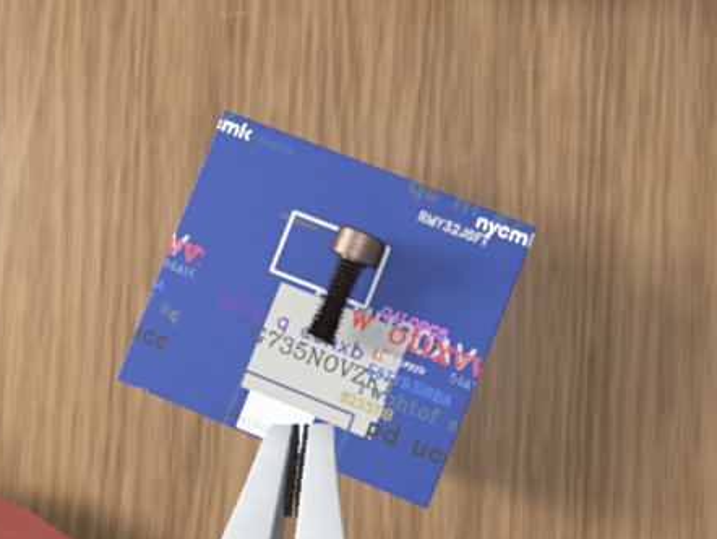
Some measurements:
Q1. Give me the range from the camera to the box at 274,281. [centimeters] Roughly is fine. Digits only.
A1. 20

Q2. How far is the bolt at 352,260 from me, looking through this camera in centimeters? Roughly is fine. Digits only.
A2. 18

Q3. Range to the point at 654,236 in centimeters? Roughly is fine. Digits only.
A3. 25

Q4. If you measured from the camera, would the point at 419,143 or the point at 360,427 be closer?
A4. point at 360,427

